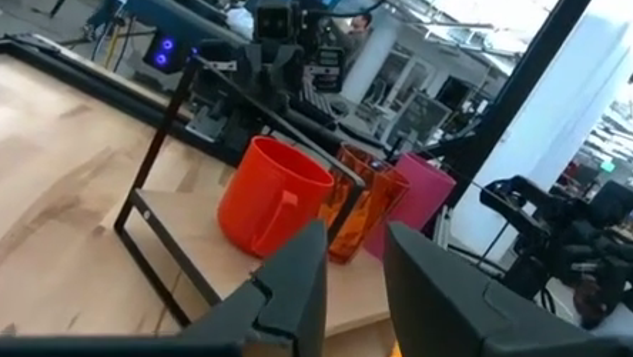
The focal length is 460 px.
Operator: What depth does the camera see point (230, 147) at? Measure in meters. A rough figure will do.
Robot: about 0.74 meters
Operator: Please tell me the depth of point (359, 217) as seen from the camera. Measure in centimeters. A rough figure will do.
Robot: about 52 centimeters
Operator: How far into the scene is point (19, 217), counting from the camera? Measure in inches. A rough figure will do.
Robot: about 14 inches
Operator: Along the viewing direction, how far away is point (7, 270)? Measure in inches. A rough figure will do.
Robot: about 12 inches
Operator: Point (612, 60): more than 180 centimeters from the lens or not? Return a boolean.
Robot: true
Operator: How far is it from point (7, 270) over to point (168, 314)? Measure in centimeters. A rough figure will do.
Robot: about 11 centimeters
